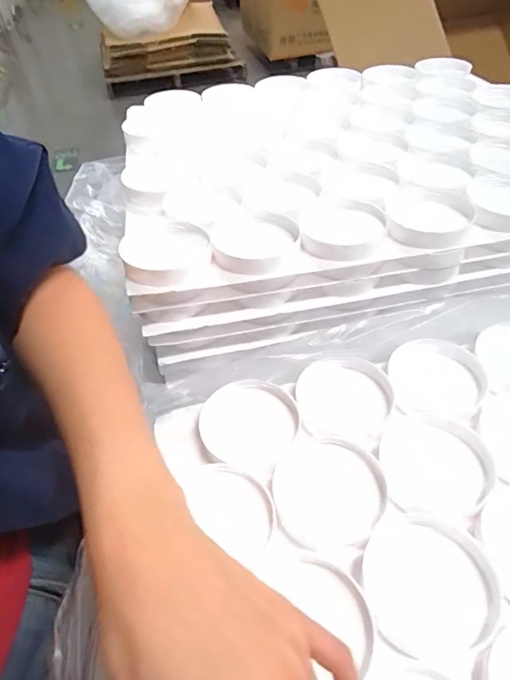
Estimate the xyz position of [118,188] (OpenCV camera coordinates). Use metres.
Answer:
(-0.217, -0.242, 0.733)

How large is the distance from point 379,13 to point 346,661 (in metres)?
1.191

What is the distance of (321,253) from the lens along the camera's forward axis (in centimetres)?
39.8

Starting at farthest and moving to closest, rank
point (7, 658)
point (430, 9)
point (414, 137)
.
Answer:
point (430, 9), point (414, 137), point (7, 658)

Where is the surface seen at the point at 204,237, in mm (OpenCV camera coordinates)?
(-45, -91, 408)

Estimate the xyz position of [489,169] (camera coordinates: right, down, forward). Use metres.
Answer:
(0.239, -0.174, 0.469)

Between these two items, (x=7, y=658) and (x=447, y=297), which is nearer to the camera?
(x=7, y=658)

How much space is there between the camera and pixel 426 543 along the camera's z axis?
0.303m

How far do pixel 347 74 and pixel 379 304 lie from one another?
1.462 ft

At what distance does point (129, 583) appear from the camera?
0.193m

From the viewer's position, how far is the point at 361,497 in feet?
1.041

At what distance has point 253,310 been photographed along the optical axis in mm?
409

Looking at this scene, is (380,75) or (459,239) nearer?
(459,239)

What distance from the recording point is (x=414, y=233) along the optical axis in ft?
1.306

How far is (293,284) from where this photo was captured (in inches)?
15.64

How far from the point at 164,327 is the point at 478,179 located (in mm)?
344

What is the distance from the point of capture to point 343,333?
40.7cm

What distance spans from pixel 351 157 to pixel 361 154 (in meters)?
0.012

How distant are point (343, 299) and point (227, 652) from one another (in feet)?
0.990

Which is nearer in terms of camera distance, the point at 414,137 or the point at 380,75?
the point at 414,137

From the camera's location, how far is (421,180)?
1.524 ft

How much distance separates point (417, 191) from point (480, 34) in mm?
1276

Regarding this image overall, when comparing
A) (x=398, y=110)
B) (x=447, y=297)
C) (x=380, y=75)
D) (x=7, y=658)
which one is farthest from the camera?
(x=380, y=75)
